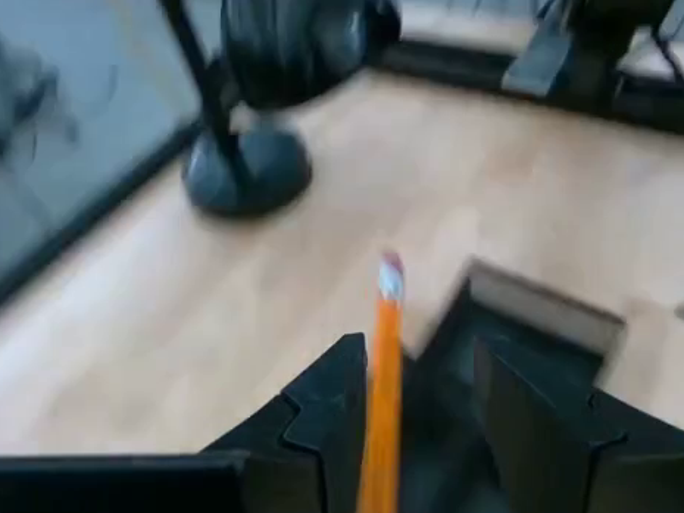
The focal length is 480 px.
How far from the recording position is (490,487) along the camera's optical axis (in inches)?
10.70

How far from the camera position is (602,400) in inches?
2.69

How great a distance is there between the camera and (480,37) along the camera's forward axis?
0.574 m

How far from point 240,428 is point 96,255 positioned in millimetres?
444

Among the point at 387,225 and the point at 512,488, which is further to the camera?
the point at 387,225

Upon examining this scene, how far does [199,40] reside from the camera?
16.19 inches

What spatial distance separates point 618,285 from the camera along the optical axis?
0.343 metres

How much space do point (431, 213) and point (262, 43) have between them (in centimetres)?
19.7

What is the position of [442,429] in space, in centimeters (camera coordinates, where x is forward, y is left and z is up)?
(29.9, -6.4, -11.1)

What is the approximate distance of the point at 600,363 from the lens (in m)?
0.305

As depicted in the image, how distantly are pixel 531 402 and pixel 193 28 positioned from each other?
0.418 meters

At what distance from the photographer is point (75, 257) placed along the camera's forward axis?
45.5cm

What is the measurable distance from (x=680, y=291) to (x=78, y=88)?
104.05 inches

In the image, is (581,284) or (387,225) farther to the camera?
(387,225)

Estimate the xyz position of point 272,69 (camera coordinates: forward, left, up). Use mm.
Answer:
(315, 44, 122)

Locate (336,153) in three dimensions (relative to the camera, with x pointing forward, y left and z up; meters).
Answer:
(0.494, 0.005, 0.106)

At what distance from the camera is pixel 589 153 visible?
0.435 m

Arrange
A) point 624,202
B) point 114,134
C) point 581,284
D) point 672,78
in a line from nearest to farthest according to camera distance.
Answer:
point 581,284 < point 624,202 < point 672,78 < point 114,134

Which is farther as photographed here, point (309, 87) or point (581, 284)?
point (581, 284)

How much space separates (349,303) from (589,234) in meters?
0.203

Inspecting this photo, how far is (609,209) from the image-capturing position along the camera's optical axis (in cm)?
39.0

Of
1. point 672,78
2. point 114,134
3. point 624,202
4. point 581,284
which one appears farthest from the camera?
point 114,134

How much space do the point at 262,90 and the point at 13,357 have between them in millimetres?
292
